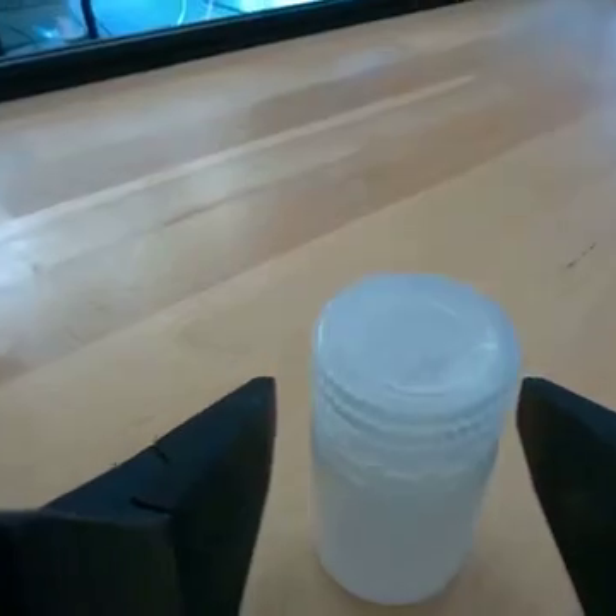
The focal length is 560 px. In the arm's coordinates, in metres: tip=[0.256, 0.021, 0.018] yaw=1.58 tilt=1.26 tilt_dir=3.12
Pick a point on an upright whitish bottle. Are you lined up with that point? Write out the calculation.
Upright whitish bottle: pixel (408, 435)
Where the gripper would land if lowered vertically: (391, 410)
Offset right in the image: about -0.001 m
Offset up in the image: about -0.020 m
Image right, in the arm's axes = (cos(yaw), sin(yaw)) = (cos(1.58), sin(1.58)) = (-0.009, 1.000)
Image up, in the arm's axes = (-sin(yaw), cos(yaw)) = (-1.000, -0.009)
Move = offset right * image right + offset up * image up = -0.001 * (-0.009, 1.000) + (-0.020) * (-1.000, -0.009) = (0.020, -0.001) m
New position = tip + move = (0.256, 0.021) + (0.020, -0.001) = (0.276, 0.020) m
Distance to move = sqrt(0.020^2 + (-0.001)^2) = 0.02002 m
Lined up (within 0.02 m)? 0.02002 >= 0.02, so no
